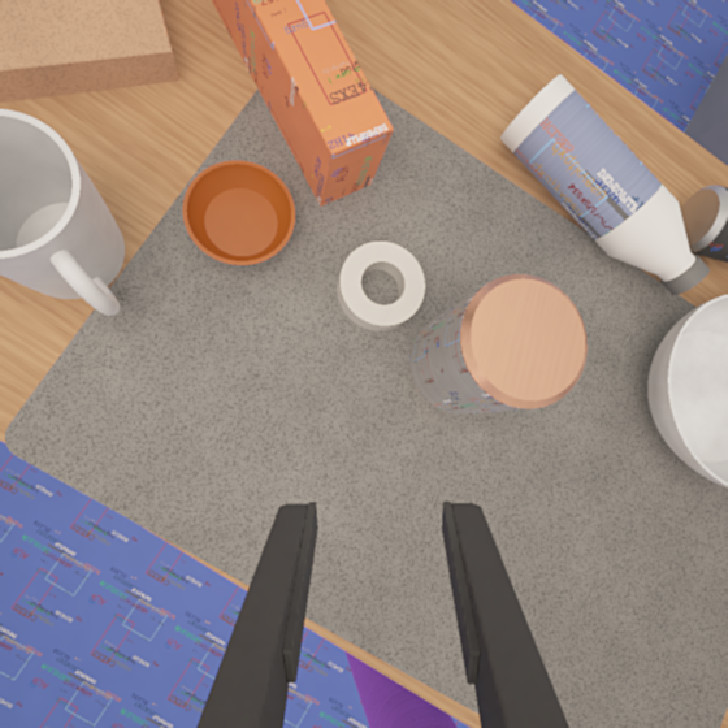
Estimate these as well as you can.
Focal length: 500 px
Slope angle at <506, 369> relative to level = 0 deg
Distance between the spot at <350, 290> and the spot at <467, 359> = 5 in
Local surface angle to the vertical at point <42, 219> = 89 deg
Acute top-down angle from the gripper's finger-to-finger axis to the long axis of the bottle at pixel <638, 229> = 46 deg
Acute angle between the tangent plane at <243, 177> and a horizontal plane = 59 deg
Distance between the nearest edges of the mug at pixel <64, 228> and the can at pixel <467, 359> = 7 in
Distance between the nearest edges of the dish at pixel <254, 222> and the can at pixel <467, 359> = 4 in
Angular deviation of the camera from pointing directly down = 13 deg
